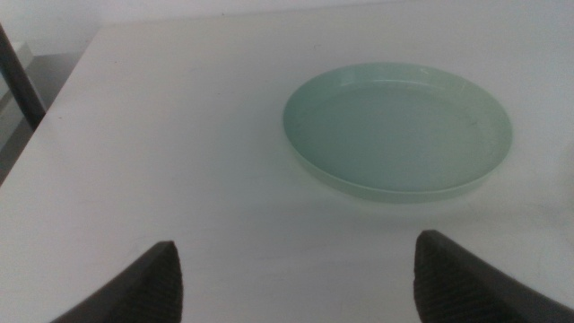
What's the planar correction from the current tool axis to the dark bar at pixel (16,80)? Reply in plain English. The offset is 257 mm to the left and 7 mm up.
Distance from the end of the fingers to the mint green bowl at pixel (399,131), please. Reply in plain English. roughly 264 mm
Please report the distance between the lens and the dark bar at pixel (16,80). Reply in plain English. It's 382 mm away.
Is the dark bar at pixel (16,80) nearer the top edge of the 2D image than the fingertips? Yes.
